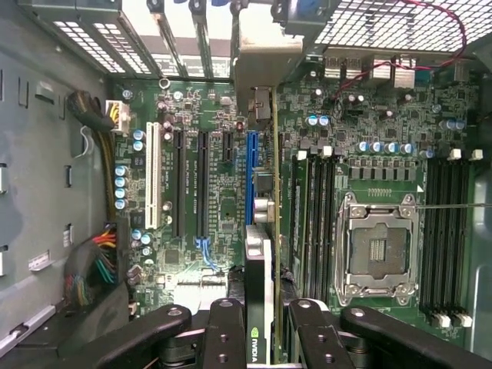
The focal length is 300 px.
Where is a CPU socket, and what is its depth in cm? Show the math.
Location: (377, 242)
Edge pixels: (375, 297), (377, 204)
Apparent size = sqrt((377 - 375)**2 + (297 - 204)**2) = 93 px
True size ~ 8.4 cm
Depth = focal length * true size / apparent size = 300 * 8.4 / 93 = 27.1 cm
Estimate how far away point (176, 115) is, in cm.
25.6
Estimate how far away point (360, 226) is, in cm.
26.6
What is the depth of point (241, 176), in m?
0.262
